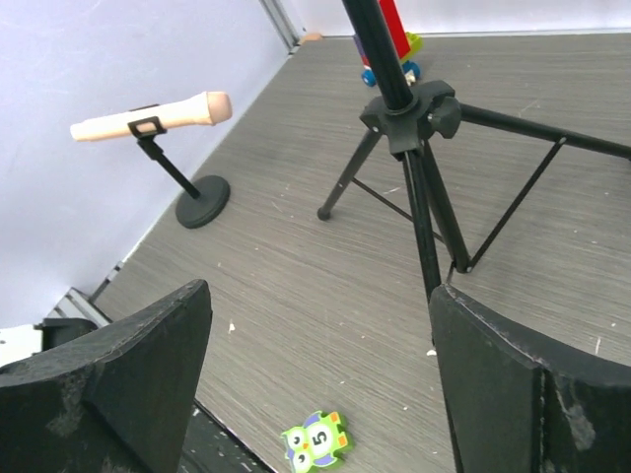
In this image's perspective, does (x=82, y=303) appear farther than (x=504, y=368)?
Yes

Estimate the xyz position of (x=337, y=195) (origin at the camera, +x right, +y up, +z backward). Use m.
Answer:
(0.027, 0.049, -0.508)

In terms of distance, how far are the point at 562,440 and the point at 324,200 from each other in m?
0.58

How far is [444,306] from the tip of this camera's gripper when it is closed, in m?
0.04

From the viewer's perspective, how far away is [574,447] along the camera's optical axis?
6.2cm

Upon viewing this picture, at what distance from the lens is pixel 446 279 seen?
48.2 cm

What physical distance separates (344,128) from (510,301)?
15.92 inches

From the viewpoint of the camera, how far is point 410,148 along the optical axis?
0.941ft

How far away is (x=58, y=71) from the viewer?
2.306ft

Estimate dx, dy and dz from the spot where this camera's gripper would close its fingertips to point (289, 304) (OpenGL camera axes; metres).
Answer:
(-0.036, -0.069, -0.416)

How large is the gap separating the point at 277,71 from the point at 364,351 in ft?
2.31

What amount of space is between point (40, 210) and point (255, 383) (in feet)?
1.67

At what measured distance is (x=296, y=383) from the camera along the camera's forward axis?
49.6 centimetres

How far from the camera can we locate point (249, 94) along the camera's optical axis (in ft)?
3.17

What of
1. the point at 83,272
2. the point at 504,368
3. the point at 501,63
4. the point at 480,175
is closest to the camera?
the point at 504,368

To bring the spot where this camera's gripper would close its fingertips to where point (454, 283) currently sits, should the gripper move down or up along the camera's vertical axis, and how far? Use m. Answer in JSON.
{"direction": "down", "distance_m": 0.033}

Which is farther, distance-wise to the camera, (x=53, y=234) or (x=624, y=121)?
(x=53, y=234)

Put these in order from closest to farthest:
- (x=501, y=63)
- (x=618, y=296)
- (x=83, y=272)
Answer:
(x=618, y=296) < (x=501, y=63) < (x=83, y=272)

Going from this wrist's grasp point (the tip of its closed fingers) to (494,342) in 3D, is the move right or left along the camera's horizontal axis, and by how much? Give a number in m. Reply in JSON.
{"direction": "right", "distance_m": 0.038}

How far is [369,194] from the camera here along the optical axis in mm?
608

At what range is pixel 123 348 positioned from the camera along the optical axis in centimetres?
8.7

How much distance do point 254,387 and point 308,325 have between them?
9.9 cm

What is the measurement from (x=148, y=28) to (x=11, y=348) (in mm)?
586

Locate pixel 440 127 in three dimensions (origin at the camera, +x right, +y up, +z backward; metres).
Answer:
(0.084, 0.073, -0.283)

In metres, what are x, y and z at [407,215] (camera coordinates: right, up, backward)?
(0.120, 0.027, -0.551)

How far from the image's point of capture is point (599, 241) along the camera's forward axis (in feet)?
1.40

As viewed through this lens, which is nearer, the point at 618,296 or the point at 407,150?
the point at 407,150
